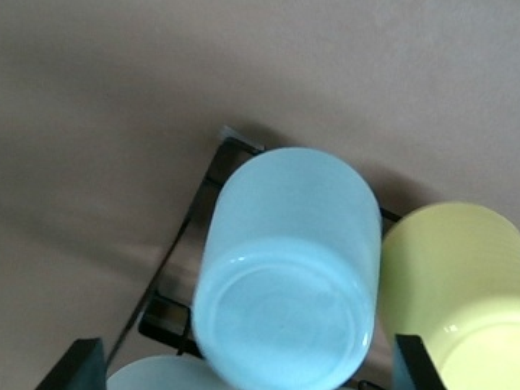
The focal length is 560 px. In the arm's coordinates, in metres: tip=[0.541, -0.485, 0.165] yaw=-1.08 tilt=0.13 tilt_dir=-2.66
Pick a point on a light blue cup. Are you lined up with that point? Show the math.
Light blue cup: pixel (283, 308)
Going straight down, the gripper lands at: (256, 301)
Offset right in the image ≈ 0.009 m
Offset up in the image ≈ -0.002 m
Image right, in the arm's axes = (cos(yaw), sin(yaw)) = (cos(-1.08), sin(-1.08)) = (0.471, -0.882)
Image up, in the arm's axes = (-sin(yaw), cos(yaw)) = (0.882, 0.471)
Move = offset right * image right + offset up * image up = 0.009 * (0.471, -0.882) + (-0.002) * (0.882, 0.471) = (0.002, -0.009) m
Target = tip + move = (0.541, -0.485) + (0.002, -0.009) = (0.543, -0.494) m
Length of the move = sqrt(0.002^2 + (-0.009)^2) = 0.009 m
Lined up (within 0.02 m)? 0.009 < 0.02, so yes
